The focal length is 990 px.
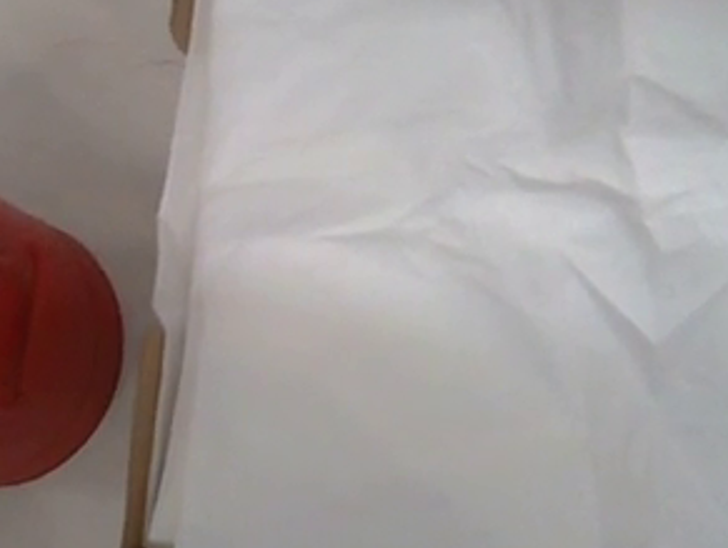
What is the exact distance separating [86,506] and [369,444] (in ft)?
0.36

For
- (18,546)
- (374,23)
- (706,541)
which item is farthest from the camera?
(18,546)

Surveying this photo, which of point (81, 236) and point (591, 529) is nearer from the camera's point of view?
point (591, 529)

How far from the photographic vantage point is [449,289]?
252mm

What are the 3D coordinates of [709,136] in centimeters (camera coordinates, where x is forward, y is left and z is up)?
(25.3, -8.2, 3.3)

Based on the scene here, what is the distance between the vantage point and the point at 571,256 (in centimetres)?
24.9

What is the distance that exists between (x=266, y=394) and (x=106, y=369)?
2.89 inches

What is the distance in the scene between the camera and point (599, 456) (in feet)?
0.78

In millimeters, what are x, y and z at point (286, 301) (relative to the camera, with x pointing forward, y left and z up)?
(260, 21, -7)

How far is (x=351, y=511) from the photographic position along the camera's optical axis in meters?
0.24

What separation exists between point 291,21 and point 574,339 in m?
0.11

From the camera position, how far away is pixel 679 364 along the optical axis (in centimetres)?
24.0

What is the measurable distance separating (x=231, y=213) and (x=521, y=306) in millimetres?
81

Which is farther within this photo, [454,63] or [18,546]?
[18,546]

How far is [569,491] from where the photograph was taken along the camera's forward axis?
23.6 cm

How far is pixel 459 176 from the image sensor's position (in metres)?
0.26

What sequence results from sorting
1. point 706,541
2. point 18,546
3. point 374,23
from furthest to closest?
point 18,546
point 374,23
point 706,541

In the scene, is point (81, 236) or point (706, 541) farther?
point (81, 236)

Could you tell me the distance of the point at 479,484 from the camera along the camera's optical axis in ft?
0.79

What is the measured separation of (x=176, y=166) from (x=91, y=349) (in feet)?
0.20

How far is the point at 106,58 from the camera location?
34.1 centimetres

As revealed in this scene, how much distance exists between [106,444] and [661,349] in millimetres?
170

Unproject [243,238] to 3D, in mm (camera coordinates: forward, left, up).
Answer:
(266, 33, 9)
